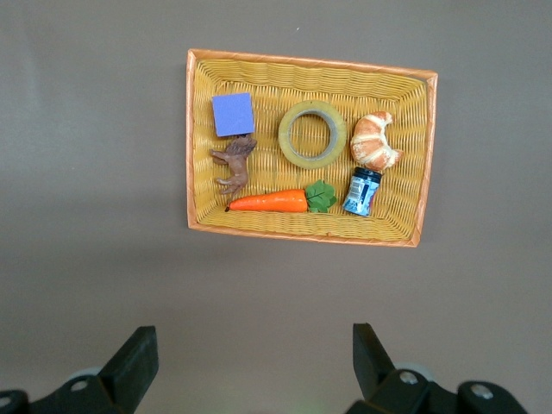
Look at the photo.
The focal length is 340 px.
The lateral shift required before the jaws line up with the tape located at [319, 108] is 3.2 inches to the right.
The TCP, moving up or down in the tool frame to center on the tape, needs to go 6.9 inches up.
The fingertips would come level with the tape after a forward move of 15.4 inches.
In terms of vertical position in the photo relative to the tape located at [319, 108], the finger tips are further down.
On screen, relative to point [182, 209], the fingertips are lower.
